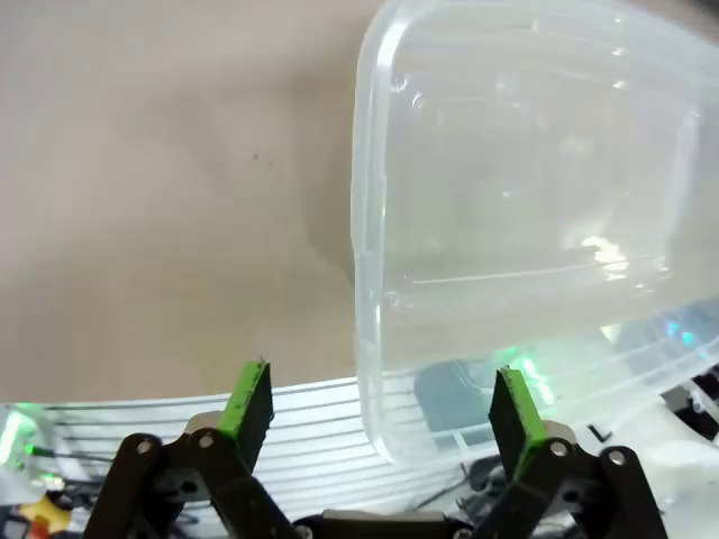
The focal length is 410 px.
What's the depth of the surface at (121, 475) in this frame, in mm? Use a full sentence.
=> The surface at (121, 475) has a depth from the camera of 80mm.
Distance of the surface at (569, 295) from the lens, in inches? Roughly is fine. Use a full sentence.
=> In this image, the depth of the surface at (569, 295) is roughly 11in.
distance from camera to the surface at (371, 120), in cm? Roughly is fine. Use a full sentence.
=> The camera is separated from the surface at (371, 120) by 20cm.
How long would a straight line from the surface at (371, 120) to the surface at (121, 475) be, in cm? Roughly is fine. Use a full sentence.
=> The actual distance between the surface at (371, 120) and the surface at (121, 475) is close to 19cm.
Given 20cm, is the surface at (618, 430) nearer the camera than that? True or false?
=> False.
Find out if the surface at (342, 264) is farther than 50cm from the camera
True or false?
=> False.
